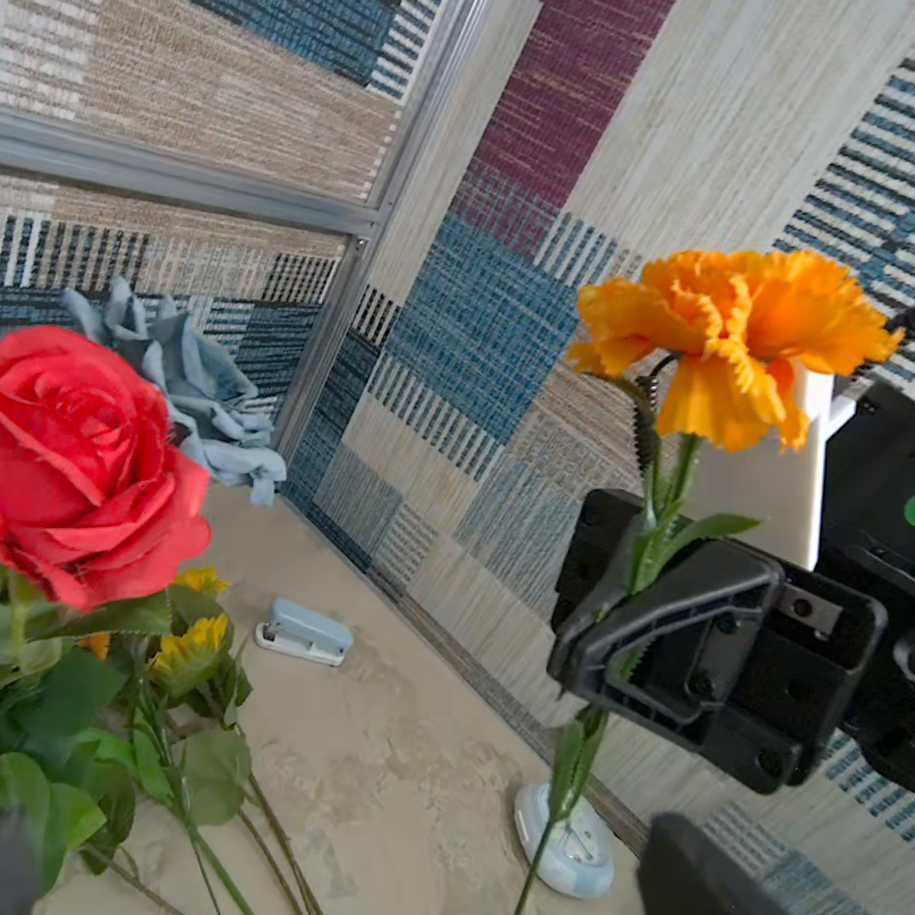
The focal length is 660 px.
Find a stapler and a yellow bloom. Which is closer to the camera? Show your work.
Stapler: at (300, 633), depth ≈ 72.5 cm
Yellow bloom: at (752, 314), depth ≈ 17.0 cm
Comparison: 17.0 < 72.5
Answer: yellow bloom
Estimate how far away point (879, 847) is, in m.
0.639
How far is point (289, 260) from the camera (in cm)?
83.0
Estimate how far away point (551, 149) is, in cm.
73.2
